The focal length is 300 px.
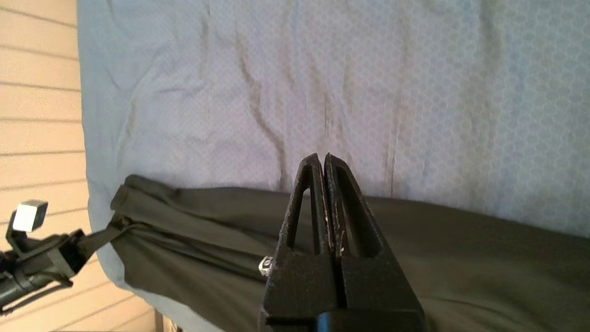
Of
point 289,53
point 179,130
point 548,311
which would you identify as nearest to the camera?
point 548,311

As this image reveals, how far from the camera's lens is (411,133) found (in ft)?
0.858

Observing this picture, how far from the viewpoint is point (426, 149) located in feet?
0.838

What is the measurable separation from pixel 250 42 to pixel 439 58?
0.216 meters

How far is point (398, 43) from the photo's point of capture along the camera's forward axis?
26.8 centimetres

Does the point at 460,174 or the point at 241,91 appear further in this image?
the point at 241,91

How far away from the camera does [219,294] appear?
0.380 m

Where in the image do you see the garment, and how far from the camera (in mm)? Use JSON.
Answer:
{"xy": [461, 258], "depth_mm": 238}

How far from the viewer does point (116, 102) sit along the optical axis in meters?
0.537

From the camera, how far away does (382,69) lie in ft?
0.908

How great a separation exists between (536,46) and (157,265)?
517 millimetres

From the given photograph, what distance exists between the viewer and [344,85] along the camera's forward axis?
11.69 inches

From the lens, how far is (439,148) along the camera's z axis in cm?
24.9

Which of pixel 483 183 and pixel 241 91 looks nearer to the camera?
pixel 483 183

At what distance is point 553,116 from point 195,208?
0.390 m

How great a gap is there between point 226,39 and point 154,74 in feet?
0.532

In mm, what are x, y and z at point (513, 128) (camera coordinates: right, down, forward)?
(164, -29, 221)

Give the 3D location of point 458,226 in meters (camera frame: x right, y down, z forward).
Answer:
(0.133, 0.049, 0.241)
